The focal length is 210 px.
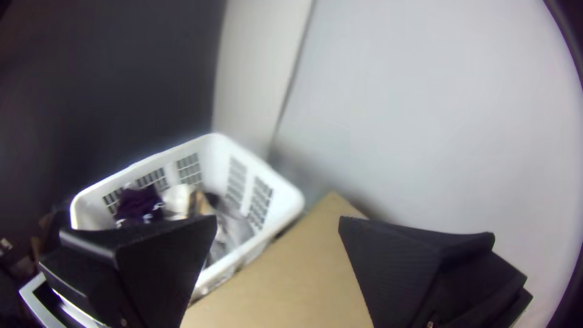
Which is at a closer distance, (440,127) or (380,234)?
(380,234)

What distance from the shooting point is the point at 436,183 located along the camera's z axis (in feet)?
1.746

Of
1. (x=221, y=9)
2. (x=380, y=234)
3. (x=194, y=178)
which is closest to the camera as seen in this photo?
(x=380, y=234)

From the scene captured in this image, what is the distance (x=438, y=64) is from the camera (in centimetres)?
40.1

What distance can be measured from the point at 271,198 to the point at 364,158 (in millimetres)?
366

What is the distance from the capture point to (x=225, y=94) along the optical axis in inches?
45.03

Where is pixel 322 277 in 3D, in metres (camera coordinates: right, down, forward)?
(0.101, 0.239, 0.408)

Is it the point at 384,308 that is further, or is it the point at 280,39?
the point at 280,39

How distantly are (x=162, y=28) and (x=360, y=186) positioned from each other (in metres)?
1.175

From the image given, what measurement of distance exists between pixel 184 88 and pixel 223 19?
0.460m

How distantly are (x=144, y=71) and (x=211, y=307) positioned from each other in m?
1.074

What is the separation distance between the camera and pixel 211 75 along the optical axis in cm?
112.8

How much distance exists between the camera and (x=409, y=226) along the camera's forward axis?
64.9cm

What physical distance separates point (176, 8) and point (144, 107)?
560mm

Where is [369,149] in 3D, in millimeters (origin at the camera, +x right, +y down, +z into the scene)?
(323, -64, 679)

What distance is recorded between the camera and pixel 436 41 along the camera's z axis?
374 millimetres

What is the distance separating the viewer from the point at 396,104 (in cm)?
55.2

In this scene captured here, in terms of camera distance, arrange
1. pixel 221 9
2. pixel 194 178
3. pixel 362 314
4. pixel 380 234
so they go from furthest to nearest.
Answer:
1. pixel 221 9
2. pixel 194 178
3. pixel 362 314
4. pixel 380 234

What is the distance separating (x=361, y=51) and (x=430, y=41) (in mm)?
240

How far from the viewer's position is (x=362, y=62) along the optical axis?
576 mm

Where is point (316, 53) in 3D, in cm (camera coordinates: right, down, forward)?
(14.4, -42.1, 67.7)

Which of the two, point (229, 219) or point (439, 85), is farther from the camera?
point (229, 219)

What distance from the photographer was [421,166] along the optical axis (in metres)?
0.557
